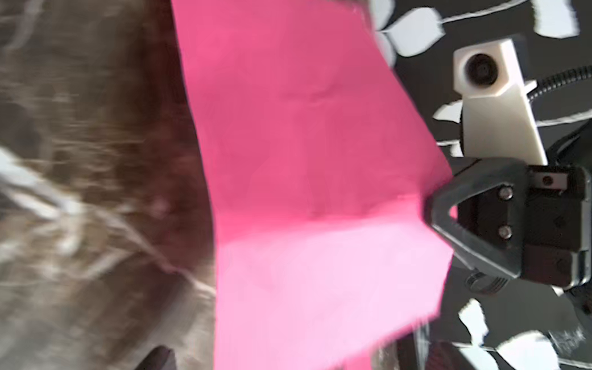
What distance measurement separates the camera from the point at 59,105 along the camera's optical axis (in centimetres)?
12.7

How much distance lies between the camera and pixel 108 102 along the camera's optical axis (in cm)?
14.5

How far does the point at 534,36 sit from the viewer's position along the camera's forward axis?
2.036ft

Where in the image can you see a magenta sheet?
[292,143]

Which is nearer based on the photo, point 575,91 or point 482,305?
point 575,91

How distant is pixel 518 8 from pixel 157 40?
26.23 inches

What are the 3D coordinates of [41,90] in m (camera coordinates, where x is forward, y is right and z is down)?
(0.122, -0.083, -0.029)

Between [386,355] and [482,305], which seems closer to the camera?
[386,355]

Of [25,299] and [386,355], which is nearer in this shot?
[25,299]

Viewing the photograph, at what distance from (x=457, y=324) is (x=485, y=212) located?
67.1 cm

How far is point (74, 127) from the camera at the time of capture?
132 millimetres

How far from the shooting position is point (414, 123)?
21.7 cm

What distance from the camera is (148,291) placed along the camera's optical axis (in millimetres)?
162

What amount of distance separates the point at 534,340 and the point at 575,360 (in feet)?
0.229

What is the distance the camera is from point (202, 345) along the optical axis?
19.3cm

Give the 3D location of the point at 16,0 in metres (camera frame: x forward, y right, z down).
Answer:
(0.114, -0.088, -0.054)

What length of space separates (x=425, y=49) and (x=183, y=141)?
24.66 inches

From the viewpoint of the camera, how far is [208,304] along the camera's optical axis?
7.80 inches
